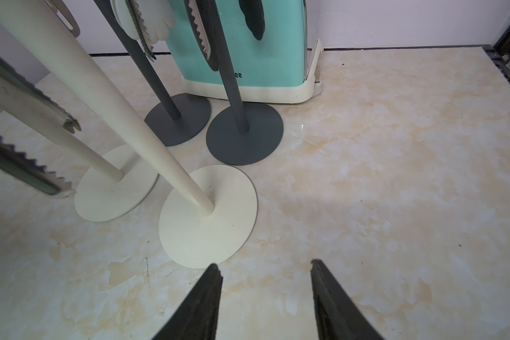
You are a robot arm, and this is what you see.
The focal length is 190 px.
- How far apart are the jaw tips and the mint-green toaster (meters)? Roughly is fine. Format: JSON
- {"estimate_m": 0.29}
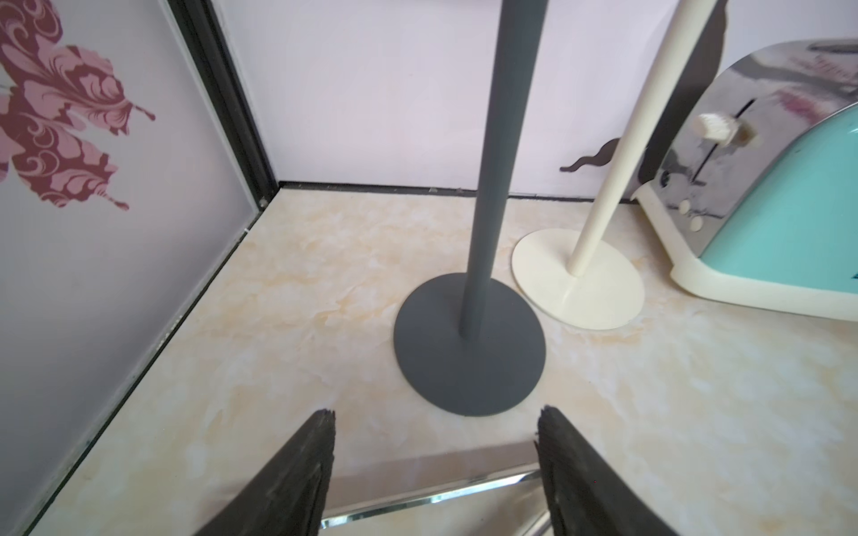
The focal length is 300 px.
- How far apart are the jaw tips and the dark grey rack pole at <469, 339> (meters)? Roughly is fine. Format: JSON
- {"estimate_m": 0.18}
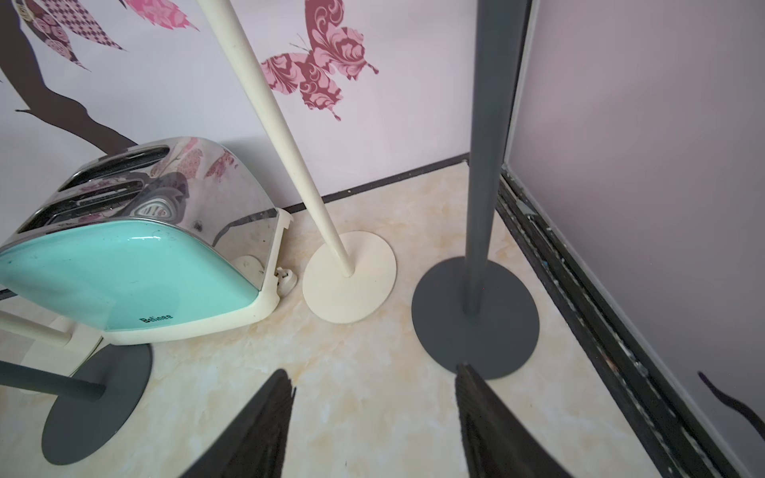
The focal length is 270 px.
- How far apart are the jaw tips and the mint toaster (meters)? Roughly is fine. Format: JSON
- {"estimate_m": 0.28}
